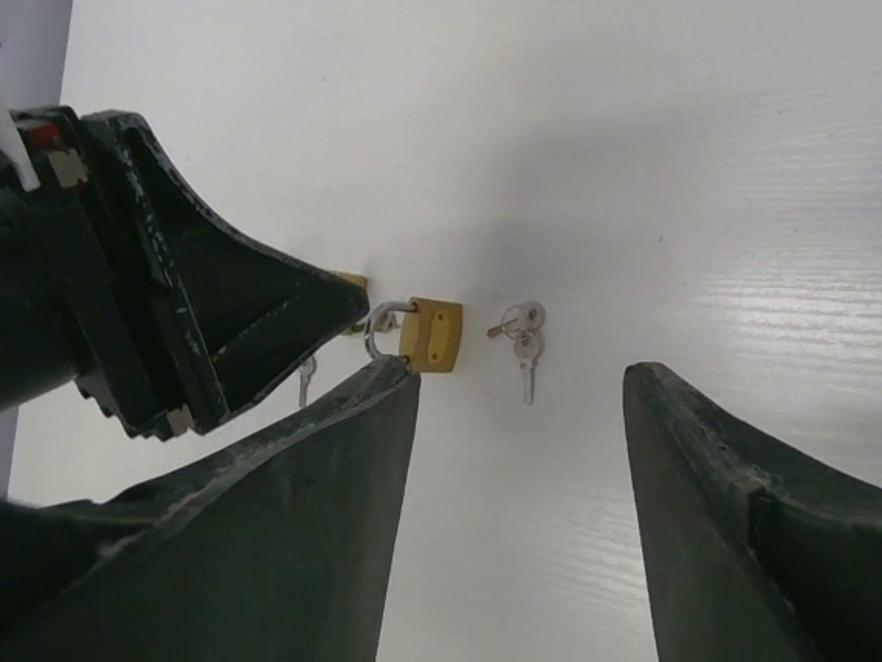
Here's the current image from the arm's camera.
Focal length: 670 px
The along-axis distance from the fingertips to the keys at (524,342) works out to 10.5 centimetres.
